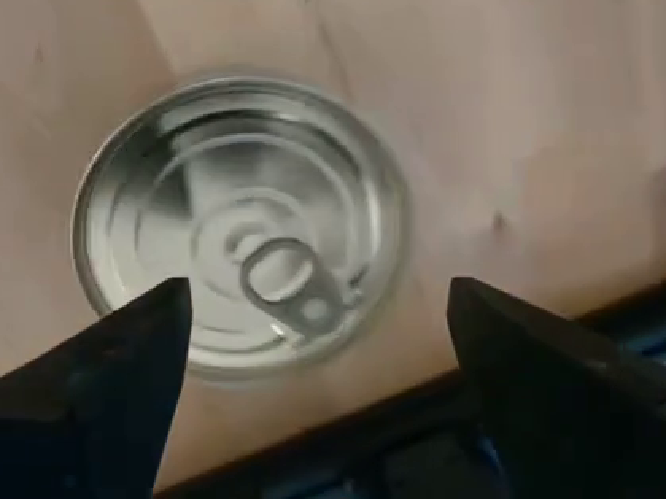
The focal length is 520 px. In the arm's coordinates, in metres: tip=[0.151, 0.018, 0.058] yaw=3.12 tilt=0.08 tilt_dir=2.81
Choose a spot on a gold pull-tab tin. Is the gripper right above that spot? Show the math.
Gold pull-tab tin: at (240, 223)
Spot straight below the gripper: (297, 202)
Offset right in the picture ≈ -0.018 m
Offset up in the picture ≈ -0.005 m
Picture right, in the arm's axes = (cos(yaw), sin(yaw)) = (cos(3.12), sin(3.12)) = (-1.000, 0.022)
Picture up, in the arm's axes = (-sin(yaw), cos(yaw)) = (-0.022, -1.000)
Move = offset right × picture right + offset up × picture up = -0.018 × (-1.000, 0.022) + (-0.005) × (-0.022, -1.000) = (0.018, 0.005) m
Goal = tip + move = (0.151, 0.018) + (0.018, 0.005) = (0.169, 0.023) m
Distance to move = √(0.018² + 0.005²) = 0.019 m
Lined up (within 0.02 m)? 0.019 < 0.02, so yes
